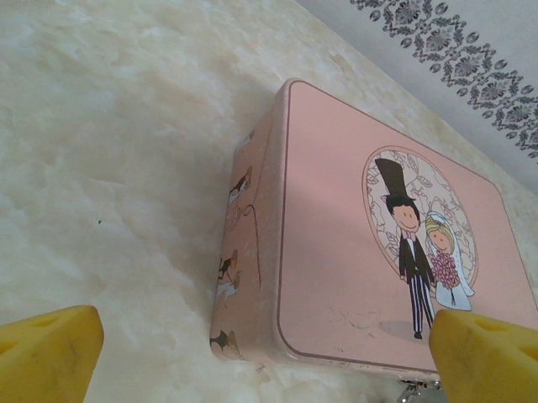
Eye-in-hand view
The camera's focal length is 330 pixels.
- the depth at the pink tin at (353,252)?
- The depth of the pink tin is 0.186 meters.
- How much do the fingers need to go left or right to get in line with the pink tin?
- The lateral shift required before the jaws line up with the pink tin is 0.049 meters to the right.
